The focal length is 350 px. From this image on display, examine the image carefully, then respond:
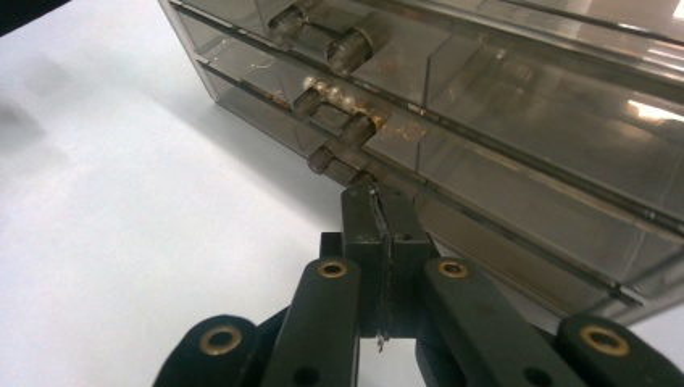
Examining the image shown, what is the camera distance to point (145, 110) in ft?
0.781

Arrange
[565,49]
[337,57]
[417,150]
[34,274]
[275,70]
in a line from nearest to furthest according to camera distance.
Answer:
[565,49]
[337,57]
[417,150]
[275,70]
[34,274]

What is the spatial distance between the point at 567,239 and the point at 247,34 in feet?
0.463

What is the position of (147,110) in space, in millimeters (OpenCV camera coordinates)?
(-132, -56, 238)

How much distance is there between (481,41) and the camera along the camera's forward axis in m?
0.080

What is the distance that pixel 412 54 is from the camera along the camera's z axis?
0.317ft

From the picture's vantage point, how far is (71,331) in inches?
6.32

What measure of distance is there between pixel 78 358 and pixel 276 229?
103 millimetres

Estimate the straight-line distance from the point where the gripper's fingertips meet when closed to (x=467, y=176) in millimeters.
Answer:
35

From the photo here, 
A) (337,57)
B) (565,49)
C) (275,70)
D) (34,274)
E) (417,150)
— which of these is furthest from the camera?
(34,274)

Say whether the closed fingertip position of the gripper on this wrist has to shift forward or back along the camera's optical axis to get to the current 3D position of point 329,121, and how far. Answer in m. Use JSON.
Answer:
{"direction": "forward", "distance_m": 0.030}

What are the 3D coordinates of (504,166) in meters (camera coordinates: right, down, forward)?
(0.048, -0.008, 0.103)

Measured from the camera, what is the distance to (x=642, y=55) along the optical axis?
2.51 inches

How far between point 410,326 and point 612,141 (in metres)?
0.060

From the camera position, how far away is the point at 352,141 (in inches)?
5.13

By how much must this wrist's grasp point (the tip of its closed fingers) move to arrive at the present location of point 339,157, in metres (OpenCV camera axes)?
(-0.010, -0.023, 0.052)

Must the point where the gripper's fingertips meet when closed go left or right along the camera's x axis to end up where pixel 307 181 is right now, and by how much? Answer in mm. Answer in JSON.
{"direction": "left", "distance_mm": 27}

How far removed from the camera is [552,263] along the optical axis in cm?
11.6

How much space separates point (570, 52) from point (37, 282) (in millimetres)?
238

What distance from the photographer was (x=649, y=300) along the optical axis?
0.098 meters

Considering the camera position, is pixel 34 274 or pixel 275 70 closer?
pixel 275 70

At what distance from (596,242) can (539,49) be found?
0.196 feet

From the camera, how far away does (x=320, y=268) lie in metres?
0.071

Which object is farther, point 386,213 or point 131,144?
point 131,144

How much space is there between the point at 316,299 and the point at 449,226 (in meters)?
0.095

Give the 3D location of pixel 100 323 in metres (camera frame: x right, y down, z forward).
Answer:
(-0.111, 0.060, 0.161)
